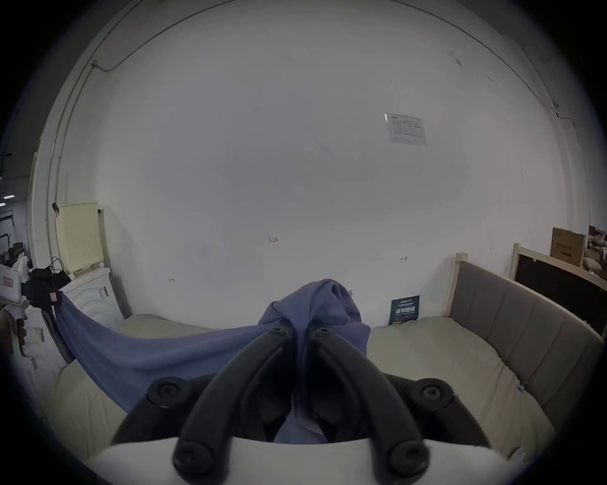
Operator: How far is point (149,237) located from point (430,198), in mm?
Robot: 1534 mm or so.
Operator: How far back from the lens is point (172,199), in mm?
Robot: The camera is 750 mm from point (172,199).
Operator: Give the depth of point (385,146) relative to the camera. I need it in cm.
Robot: 69.1 cm.
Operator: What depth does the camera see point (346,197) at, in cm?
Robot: It's about 73.8 cm away.
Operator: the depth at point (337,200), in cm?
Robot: Depth: 74.2 cm.
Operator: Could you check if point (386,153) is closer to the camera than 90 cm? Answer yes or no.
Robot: yes
